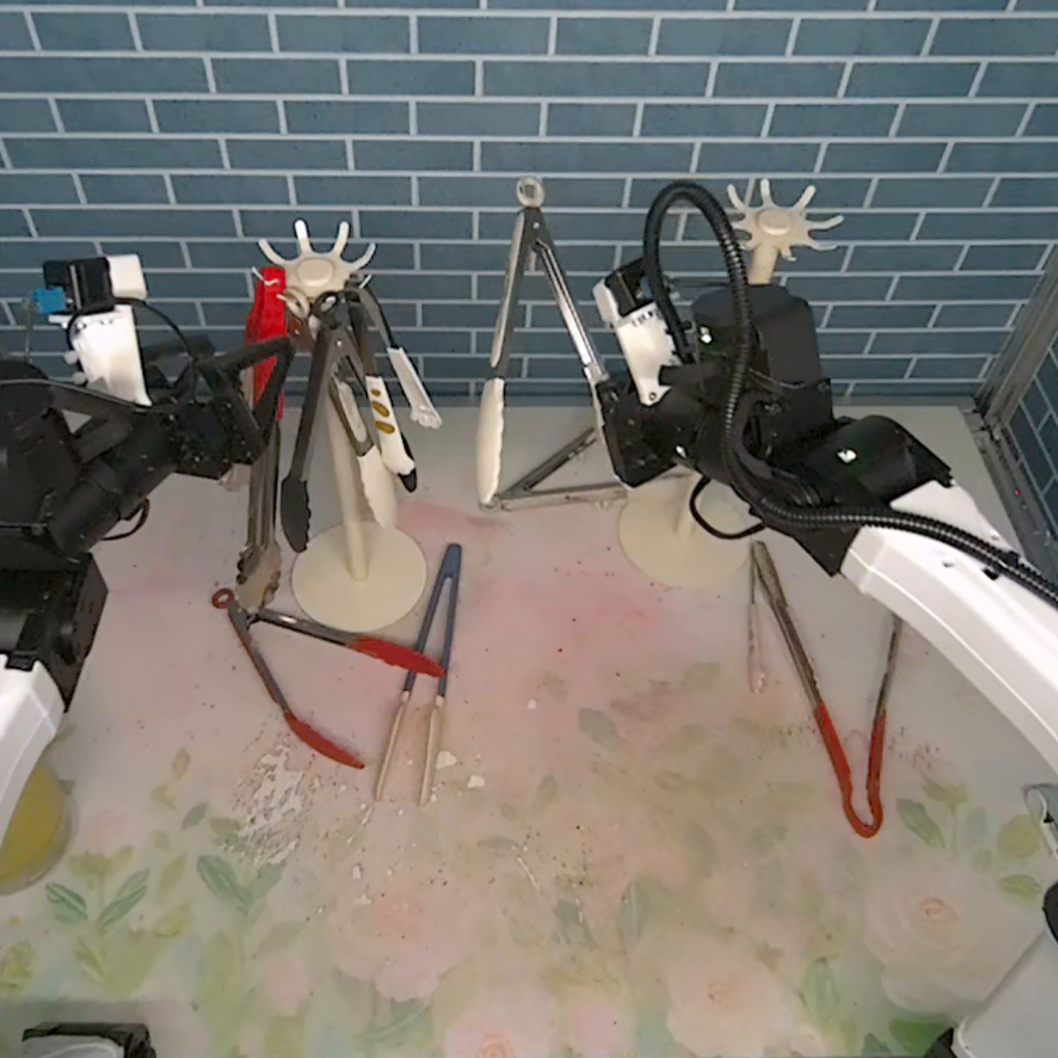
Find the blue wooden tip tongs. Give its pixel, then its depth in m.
(452, 553), 1.084 m
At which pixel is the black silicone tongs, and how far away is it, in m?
(344, 327), 0.758 m
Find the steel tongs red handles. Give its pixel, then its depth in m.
(869, 822), 0.905 m
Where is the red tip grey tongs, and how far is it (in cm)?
(399, 655), 100.4 cm
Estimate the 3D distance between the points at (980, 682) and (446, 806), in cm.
51.9
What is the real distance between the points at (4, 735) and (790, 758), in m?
0.702
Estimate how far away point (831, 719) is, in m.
0.963
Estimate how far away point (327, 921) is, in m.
0.857
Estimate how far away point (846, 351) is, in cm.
122.3
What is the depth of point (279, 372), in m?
0.663
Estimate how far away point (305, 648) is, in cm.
101.8
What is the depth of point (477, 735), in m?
0.962
